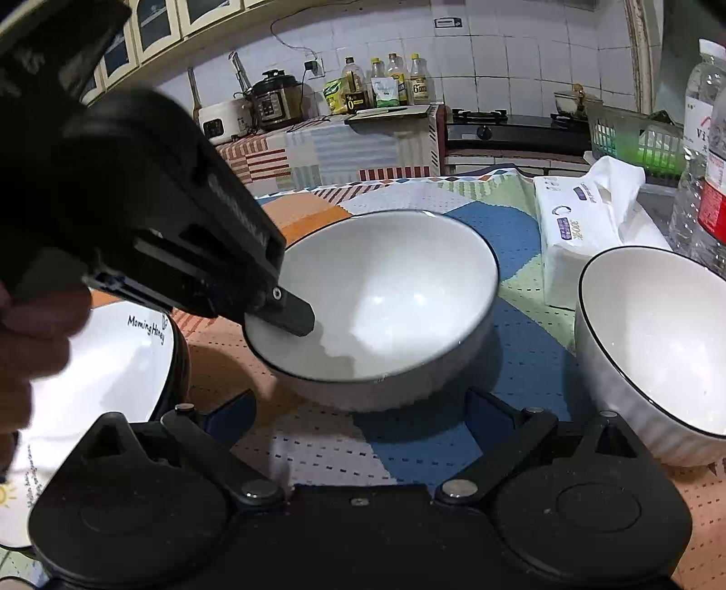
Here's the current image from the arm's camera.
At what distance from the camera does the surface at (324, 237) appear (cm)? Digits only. 19.3
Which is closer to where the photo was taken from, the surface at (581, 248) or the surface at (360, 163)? surface at (581, 248)
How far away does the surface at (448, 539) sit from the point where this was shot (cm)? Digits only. 4.5
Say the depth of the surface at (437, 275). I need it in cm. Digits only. 18.1
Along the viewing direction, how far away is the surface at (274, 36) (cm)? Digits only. 118.8
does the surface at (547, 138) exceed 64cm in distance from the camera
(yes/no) Yes.
